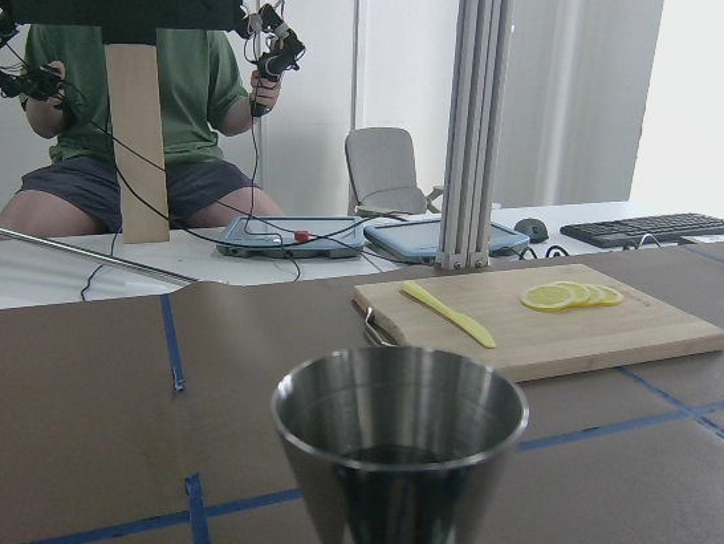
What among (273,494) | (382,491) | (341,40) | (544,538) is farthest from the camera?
(341,40)

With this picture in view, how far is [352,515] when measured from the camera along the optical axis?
0.567 feet

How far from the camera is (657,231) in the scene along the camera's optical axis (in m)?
1.42

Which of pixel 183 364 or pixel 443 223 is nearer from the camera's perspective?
pixel 183 364

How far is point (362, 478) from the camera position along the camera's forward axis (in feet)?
0.54

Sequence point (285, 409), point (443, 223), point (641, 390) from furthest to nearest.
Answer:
point (443, 223), point (641, 390), point (285, 409)

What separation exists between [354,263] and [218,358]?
630 mm

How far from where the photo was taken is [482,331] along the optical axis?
24.31 inches

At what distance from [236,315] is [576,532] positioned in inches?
16.62

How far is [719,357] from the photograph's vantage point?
24.42 inches

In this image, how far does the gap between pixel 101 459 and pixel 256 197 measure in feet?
3.95

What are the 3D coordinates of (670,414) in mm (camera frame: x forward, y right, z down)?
(517, 256, 119)

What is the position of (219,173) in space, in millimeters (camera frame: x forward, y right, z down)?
(1623, -377, -261)

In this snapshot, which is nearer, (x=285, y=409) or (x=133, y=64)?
(x=285, y=409)

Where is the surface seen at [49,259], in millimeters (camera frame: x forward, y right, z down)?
(1181, -605, -24)

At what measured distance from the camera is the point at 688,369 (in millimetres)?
593

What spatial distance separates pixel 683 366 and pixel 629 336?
0.181 ft

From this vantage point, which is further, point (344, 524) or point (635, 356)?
point (635, 356)

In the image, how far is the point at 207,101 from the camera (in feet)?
5.59

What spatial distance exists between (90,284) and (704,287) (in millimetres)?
949

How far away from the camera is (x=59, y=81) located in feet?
5.00

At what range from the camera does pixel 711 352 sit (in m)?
0.63

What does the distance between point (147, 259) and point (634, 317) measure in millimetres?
884
